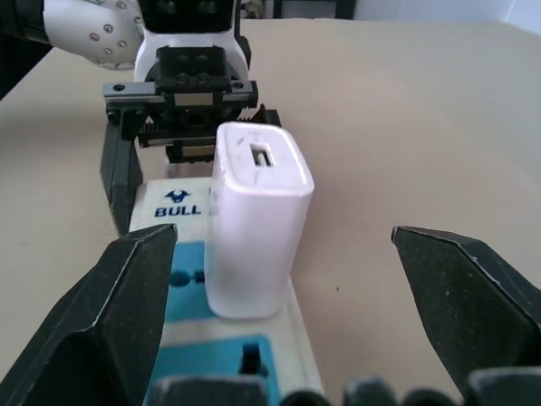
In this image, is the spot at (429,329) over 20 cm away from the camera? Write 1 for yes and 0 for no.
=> 0
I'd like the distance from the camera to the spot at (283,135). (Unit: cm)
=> 13.3 cm
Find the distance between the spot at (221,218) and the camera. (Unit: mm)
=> 110 mm
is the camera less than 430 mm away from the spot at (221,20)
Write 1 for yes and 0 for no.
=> 1
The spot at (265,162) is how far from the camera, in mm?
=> 119 mm
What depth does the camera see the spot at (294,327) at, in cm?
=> 12.9 cm
